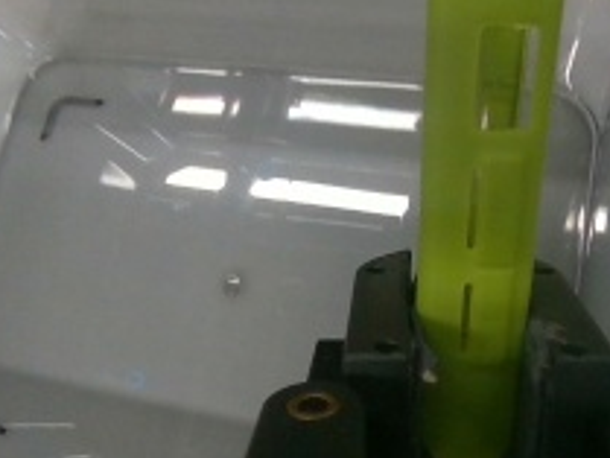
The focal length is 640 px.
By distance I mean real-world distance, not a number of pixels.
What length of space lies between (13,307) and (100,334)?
0.039m

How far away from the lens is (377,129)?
22.2 cm

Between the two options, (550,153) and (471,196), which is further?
(550,153)

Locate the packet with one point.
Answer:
(494, 100)

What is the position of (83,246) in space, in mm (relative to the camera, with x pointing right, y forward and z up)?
(-80, 246, -7)

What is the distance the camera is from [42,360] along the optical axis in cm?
23.7

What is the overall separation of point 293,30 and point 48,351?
5.78 inches

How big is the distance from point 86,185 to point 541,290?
20.3 cm

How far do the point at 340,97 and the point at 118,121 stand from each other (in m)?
0.088

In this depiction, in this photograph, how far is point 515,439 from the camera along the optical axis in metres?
0.081

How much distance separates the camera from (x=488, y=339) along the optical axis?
8.2 cm

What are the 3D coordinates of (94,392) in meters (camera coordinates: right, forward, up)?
(-0.072, 0.227, -0.057)

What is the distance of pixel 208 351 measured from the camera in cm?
21.8

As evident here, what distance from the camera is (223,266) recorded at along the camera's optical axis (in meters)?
0.225

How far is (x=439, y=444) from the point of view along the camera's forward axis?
3.37 inches

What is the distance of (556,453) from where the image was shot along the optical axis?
7.2 centimetres

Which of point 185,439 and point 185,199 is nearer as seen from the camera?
point 185,439

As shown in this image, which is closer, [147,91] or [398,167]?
[398,167]
